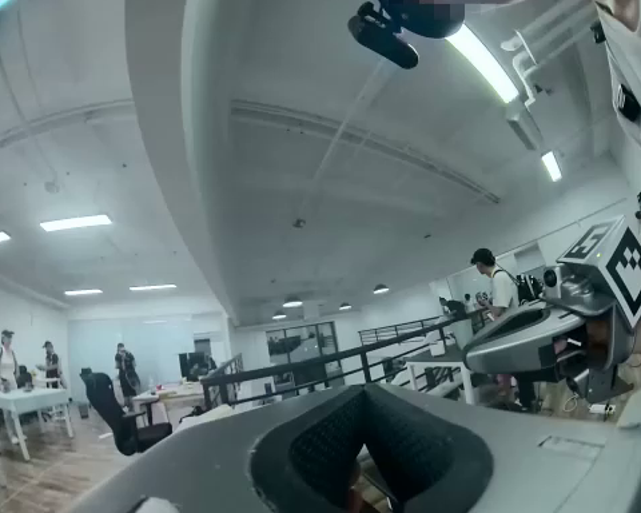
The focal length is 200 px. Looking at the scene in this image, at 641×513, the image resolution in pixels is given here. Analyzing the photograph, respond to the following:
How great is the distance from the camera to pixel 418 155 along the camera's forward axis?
249.5cm

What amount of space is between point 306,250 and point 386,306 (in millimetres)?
4116

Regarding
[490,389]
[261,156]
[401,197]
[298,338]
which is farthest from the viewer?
[298,338]

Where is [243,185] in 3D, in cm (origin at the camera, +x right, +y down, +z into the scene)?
(-110.2, -102.2, 282.5)

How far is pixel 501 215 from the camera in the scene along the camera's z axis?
12.424ft

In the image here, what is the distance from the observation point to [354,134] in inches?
84.32

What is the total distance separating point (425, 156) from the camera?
2.568 m

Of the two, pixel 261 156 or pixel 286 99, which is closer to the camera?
pixel 286 99

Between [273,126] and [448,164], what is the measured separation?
2.676 meters

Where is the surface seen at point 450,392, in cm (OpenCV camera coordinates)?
(162.8, 173.3, 190.4)

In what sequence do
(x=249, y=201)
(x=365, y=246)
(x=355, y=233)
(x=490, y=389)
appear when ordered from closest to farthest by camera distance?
(x=490, y=389) < (x=249, y=201) < (x=355, y=233) < (x=365, y=246)

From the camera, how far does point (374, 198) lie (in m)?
3.603

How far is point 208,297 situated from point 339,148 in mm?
5387

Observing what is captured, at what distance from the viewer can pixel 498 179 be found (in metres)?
3.119

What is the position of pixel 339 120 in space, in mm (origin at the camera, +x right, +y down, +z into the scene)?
(168, -1481, 2016)

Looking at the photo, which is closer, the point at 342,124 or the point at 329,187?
the point at 342,124

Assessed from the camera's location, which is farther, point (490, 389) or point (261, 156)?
point (261, 156)

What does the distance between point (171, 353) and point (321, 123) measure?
19.620 ft

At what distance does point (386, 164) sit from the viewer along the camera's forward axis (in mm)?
2862

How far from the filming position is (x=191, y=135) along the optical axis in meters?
0.964

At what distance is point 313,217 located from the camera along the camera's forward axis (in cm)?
382.1

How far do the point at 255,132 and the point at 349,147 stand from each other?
3.788ft

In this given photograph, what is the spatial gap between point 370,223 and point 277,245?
208.6cm
